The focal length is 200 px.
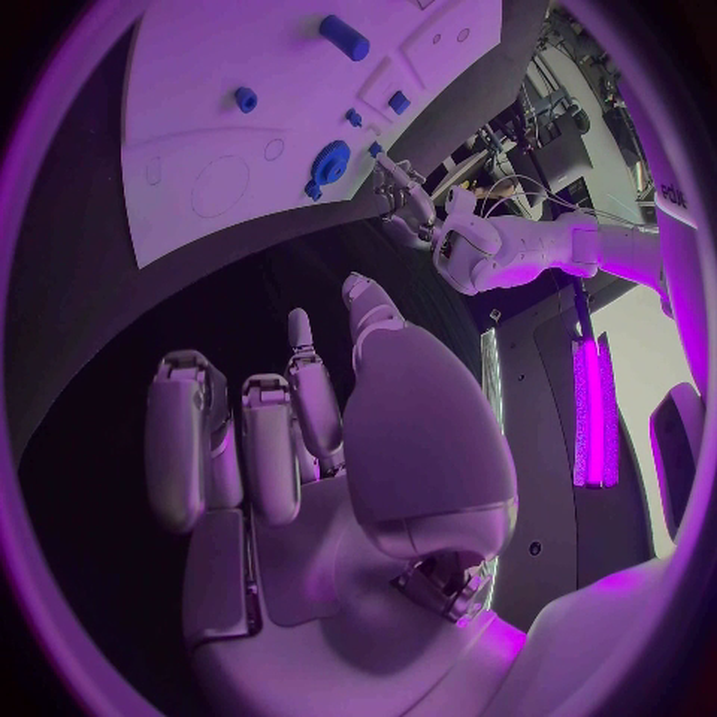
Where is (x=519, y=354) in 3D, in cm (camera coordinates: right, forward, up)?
(184.4, 178.1, 2.6)

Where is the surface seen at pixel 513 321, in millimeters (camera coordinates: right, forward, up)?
(2116, 2143, 379)

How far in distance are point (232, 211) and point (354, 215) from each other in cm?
39.6

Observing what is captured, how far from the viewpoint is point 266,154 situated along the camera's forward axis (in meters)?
0.151

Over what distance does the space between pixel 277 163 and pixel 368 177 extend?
0.830ft

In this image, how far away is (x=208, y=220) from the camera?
0.526 ft

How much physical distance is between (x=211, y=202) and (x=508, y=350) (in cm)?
269.2

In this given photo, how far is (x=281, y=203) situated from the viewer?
240mm

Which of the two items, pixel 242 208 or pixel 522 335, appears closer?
pixel 242 208

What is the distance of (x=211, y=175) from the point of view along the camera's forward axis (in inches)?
4.81

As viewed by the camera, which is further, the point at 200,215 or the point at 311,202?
the point at 311,202

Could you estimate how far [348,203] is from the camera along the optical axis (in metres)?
0.407

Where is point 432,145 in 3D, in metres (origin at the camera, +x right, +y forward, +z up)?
(0.201, 0.376, 0.430)

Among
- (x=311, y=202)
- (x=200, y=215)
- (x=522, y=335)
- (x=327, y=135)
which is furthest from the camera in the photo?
(x=522, y=335)

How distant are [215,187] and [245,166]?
0.109 feet

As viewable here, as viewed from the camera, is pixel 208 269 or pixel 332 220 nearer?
pixel 208 269

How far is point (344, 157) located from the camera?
0.728 feet

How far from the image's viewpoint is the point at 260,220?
24.0 cm

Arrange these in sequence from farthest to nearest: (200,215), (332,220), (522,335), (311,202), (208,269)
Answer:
1. (522,335)
2. (332,220)
3. (311,202)
4. (208,269)
5. (200,215)

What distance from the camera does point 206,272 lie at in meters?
0.229

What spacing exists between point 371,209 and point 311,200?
0.325m

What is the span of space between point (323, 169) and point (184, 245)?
0.186m

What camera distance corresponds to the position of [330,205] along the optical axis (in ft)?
1.175
